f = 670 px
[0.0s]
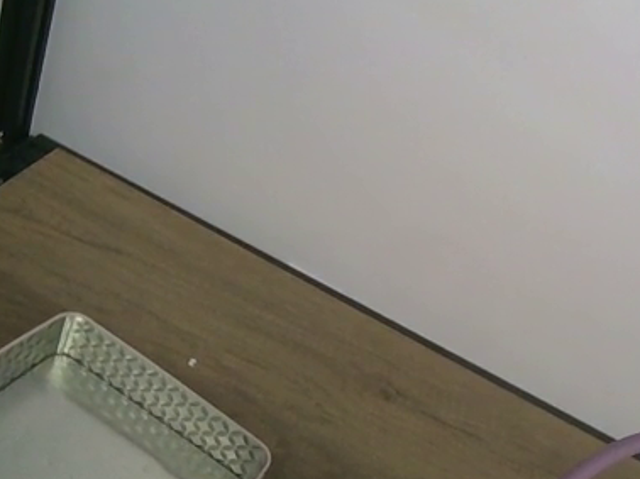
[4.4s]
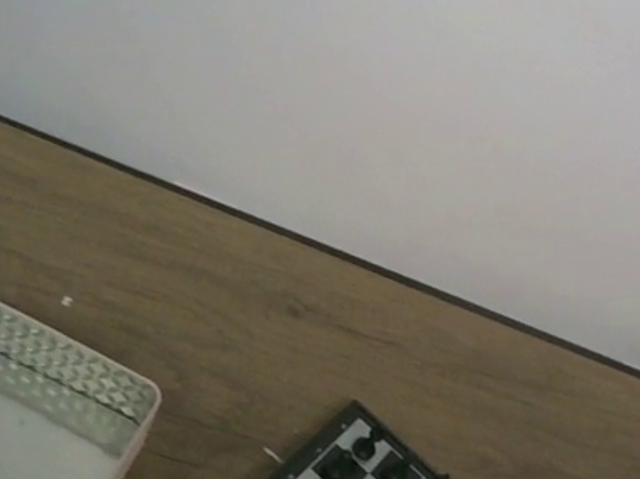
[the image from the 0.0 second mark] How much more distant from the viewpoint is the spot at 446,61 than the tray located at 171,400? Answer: Approximately 10 cm
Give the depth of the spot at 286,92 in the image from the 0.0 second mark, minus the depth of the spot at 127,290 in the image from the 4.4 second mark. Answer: 10 cm
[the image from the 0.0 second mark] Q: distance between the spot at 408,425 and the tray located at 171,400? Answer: Approximately 22 cm
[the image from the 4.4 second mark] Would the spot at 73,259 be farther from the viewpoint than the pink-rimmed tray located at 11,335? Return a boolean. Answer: True
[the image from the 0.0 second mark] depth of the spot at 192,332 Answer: Approximately 56 cm
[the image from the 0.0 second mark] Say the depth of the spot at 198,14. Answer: Approximately 60 cm
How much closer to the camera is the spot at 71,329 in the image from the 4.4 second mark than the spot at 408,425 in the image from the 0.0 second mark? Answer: 10 cm
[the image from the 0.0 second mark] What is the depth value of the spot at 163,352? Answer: Approximately 53 cm
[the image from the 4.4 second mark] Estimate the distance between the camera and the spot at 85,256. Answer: Approximately 53 cm
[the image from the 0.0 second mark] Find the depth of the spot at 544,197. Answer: Approximately 60 cm
